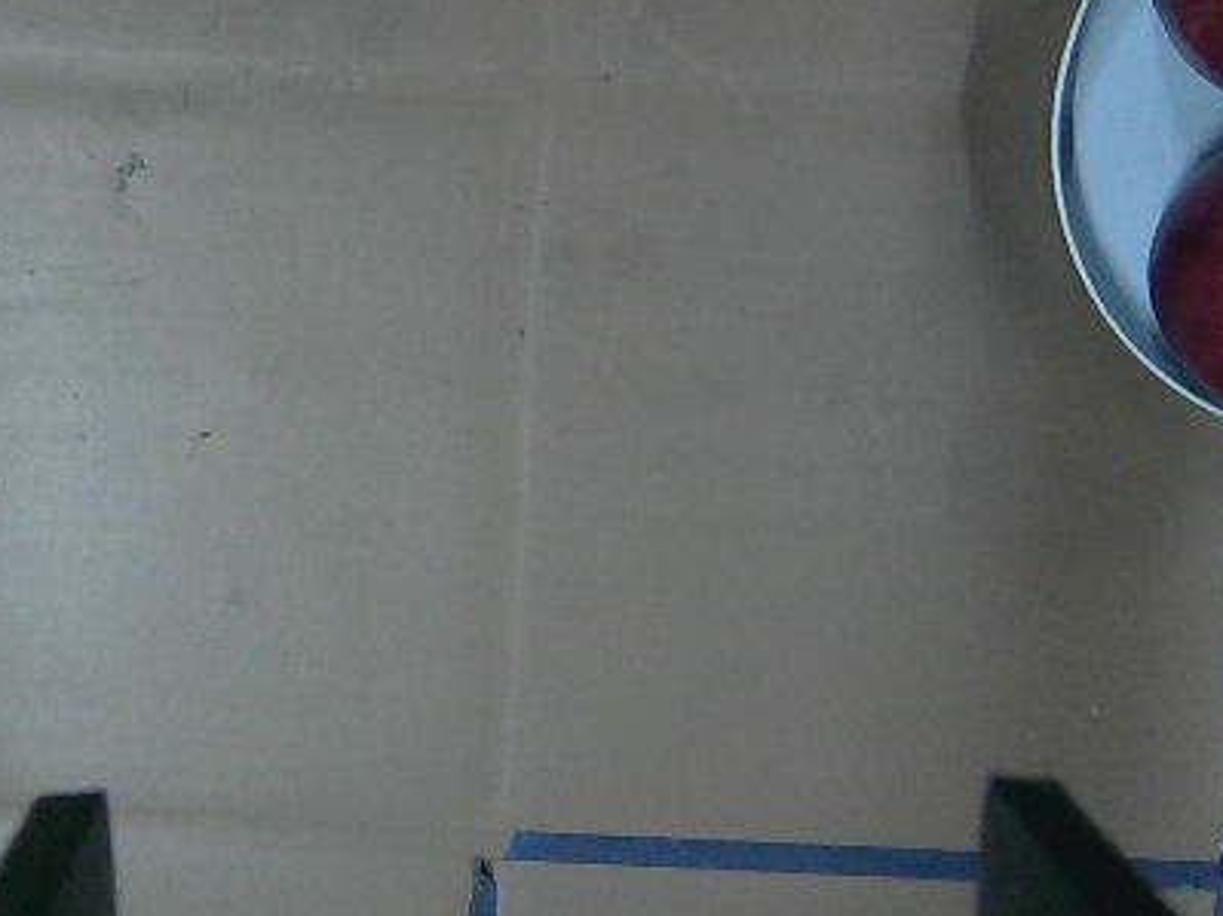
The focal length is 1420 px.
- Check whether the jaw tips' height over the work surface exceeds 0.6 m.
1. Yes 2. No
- 2. No
